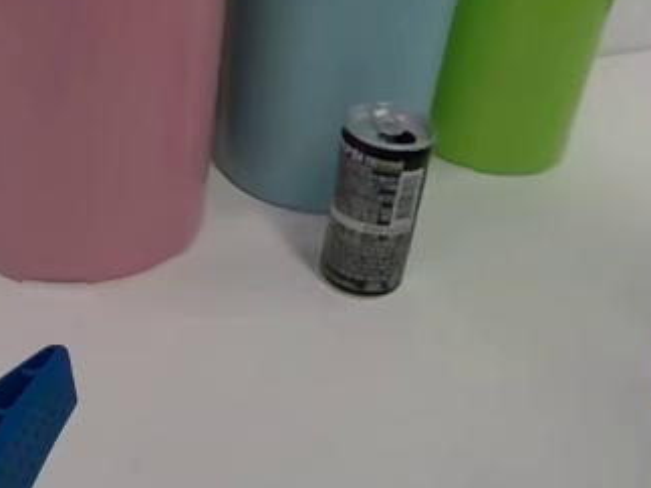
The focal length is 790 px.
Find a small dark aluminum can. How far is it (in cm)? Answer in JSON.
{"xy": [373, 202], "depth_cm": 43.6}
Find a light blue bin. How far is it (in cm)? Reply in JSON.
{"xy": [341, 19], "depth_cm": 47.5}
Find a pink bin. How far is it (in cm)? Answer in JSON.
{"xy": [67, 41], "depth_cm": 37.0}
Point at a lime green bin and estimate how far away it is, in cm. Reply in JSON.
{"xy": [535, 9], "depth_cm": 56.4}
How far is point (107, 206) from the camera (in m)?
0.419
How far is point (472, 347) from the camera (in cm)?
43.4
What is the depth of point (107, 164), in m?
0.408
